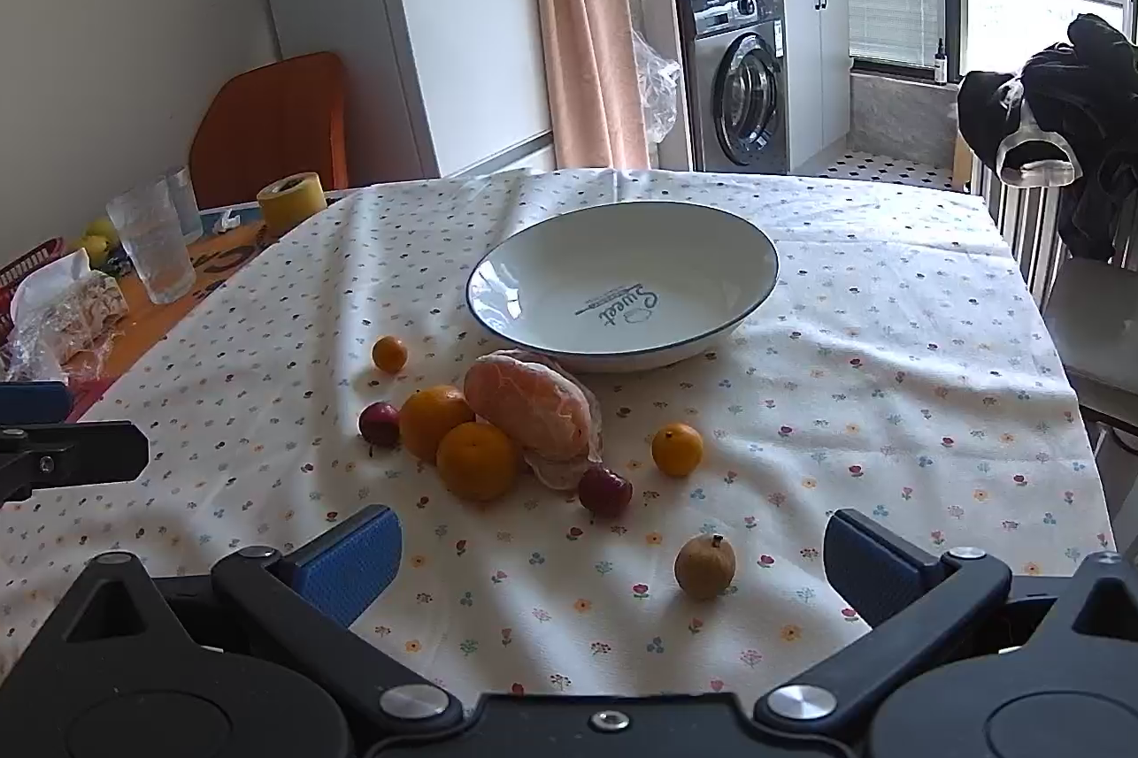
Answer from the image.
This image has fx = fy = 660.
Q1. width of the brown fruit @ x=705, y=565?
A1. 25 mm or so.

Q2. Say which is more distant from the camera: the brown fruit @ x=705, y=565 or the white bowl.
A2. The white bowl, by depth.

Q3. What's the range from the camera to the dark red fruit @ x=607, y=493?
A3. 301 mm, roughly.

